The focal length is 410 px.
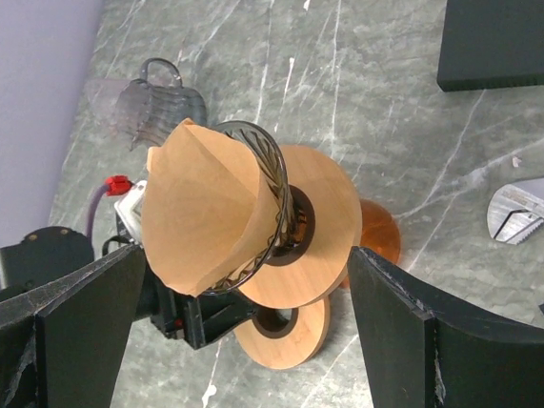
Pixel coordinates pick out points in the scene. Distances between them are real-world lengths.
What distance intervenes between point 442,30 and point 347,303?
284mm

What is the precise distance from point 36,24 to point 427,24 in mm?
694

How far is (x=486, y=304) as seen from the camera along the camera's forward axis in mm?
345

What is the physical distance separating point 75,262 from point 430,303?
0.920 feet

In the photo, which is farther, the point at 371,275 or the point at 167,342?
the point at 167,342

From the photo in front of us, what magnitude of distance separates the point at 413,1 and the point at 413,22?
2.4cm

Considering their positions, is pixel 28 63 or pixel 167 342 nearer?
pixel 167 342

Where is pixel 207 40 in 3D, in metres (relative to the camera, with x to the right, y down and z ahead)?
(-0.096, -0.241, 0.605)

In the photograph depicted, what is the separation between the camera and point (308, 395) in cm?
42.5

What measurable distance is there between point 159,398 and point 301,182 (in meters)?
0.41

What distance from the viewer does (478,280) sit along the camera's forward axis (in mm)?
351

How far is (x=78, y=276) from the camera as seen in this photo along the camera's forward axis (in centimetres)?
10.8

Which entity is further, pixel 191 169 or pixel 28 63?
pixel 28 63

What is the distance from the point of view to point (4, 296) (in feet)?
0.89

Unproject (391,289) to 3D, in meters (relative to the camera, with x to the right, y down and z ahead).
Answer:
(0.029, 0.021, 0.102)

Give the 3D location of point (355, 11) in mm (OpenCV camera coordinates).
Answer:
(94, -215, 463)

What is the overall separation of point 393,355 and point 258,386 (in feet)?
1.31

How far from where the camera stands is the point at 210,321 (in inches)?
15.61

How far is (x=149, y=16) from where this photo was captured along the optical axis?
70.7 cm

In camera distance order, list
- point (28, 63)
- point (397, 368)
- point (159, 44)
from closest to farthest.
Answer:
point (397, 368)
point (159, 44)
point (28, 63)

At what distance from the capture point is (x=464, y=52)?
0.36 metres

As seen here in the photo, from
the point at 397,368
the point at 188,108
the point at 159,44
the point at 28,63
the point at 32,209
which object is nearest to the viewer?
the point at 397,368

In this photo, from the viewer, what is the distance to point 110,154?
2.331 ft
